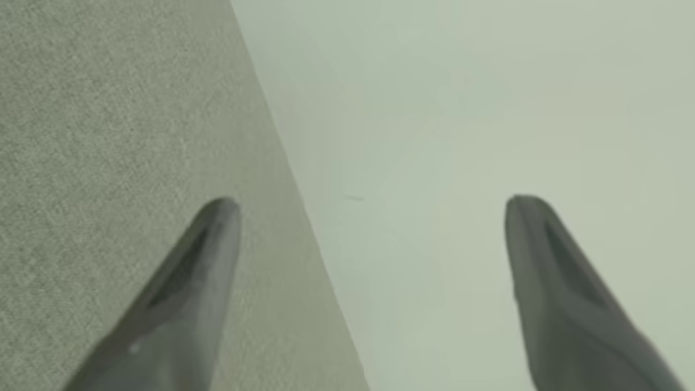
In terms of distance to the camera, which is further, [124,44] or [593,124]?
[593,124]

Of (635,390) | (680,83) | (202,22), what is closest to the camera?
(635,390)

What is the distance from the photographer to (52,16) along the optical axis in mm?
228

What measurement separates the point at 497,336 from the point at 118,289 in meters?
0.598

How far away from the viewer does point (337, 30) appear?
1.960 feet

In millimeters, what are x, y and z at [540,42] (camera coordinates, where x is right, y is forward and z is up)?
(178, 594, 140)

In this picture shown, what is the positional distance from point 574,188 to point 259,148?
374 millimetres

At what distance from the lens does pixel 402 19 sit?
1.935ft

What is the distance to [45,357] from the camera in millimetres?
196

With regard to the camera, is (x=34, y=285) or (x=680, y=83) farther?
(x=680, y=83)

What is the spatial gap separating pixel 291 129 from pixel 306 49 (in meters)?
0.081

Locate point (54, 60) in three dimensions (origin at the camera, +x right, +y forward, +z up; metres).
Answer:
(-0.100, 0.224, 0.046)

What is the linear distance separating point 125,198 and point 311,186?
0.425 meters

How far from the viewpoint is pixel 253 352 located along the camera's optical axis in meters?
0.332

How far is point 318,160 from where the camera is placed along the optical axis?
0.661 metres

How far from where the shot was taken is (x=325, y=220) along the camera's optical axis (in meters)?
0.690

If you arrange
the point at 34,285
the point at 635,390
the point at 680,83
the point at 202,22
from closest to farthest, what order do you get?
the point at 635,390, the point at 34,285, the point at 202,22, the point at 680,83

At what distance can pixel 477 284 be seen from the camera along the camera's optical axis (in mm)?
724

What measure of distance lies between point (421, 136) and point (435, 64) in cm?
7.4

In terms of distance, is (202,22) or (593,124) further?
(593,124)

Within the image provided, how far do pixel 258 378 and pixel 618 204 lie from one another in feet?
1.562

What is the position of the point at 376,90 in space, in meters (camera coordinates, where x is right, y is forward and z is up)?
(0.028, 0.622, 0.100)

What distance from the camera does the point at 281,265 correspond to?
0.412 m
